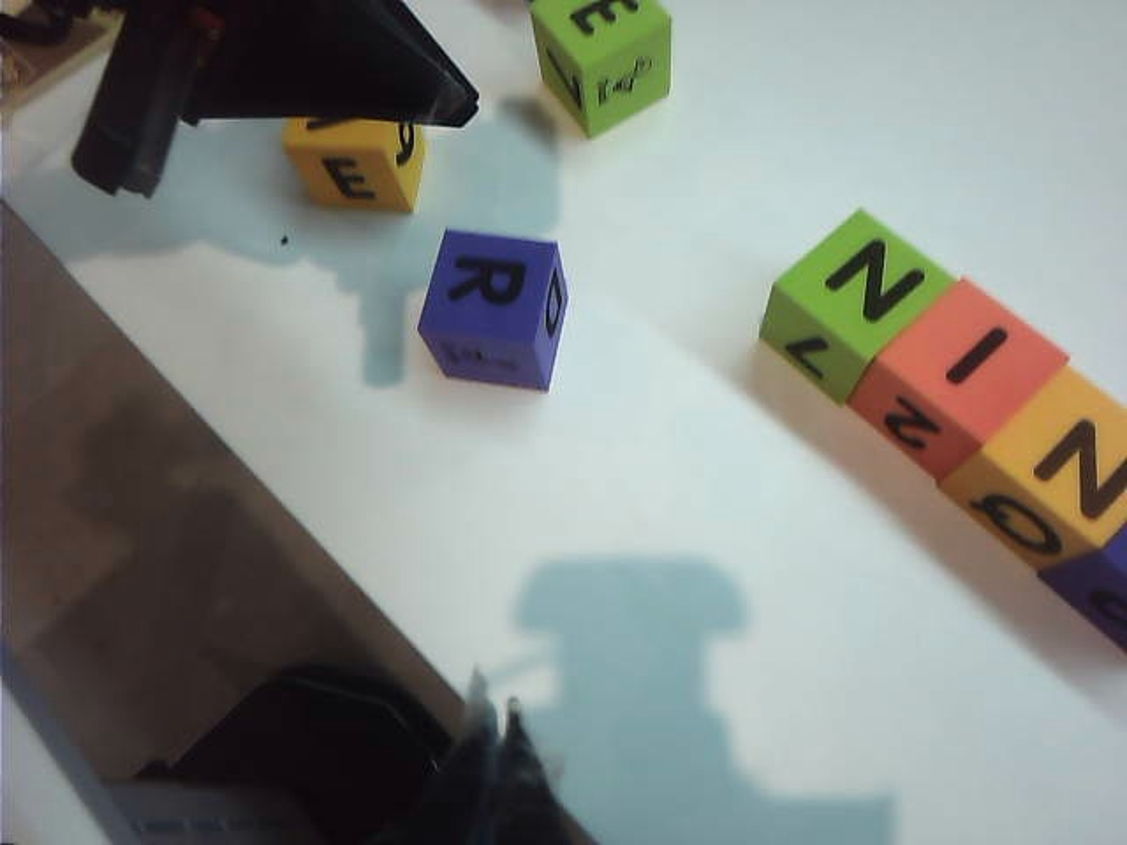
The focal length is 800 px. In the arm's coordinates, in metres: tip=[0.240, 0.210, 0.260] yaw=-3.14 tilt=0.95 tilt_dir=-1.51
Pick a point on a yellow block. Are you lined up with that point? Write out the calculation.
Yellow block: pixel (1043, 484)
Going straight down, the gripper lands at: (603, 750)
Gap right in the image: about 0.159 m
Gap up in the image: about 0.091 m
Image right, in the arm's axes = (cos(yaw), sin(yaw)) = (cos(-3.14), sin(-3.14)) = (-1.000, -0.002)
Image up, in the arm's axes = (-sin(yaw), cos(yaw)) = (0.002, -1.000)
Move = gap right * image right + gap up * image up = 0.159 * (-1.000, -0.002) + 0.091 * (0.002, -1.000) = (-0.159, -0.091) m
Target = tip + move = (0.240, 0.210) + (-0.159, -0.091) = (0.081, 0.119) m
Length of the move = sqrt((-0.159)^2 + (-0.091)^2) = 0.183 m
Lined up (within 0.02 m)? 0.183 >= 0.02, so no
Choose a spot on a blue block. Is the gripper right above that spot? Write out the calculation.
Blue block: pixel (490, 324)
Going straight down, the gripper lands at: (603, 750)
Gap right in the image: about -0.046 m
Gap up in the image: about 0.161 m
Image right, in the arm's axes = (cos(yaw), sin(yaw)) = (cos(-3.14), sin(-3.14)) = (-1.000, -0.002)
Image up, in the arm's axes = (-sin(yaw), cos(yaw)) = (0.002, -1.000)
Move = gap right * image right + gap up * image up = -0.046 * (-1.000, -0.002) + 0.161 * (0.002, -1.000) = (0.046, -0.161) m
Target = tip + move = (0.240, 0.210) + (0.046, -0.161) = (0.286, 0.049) m
Length of the move = sqrt(0.046^2 + (-0.161)^2) = 0.167 m
Lined up (within 0.02 m)? 0.167 >= 0.02, so no
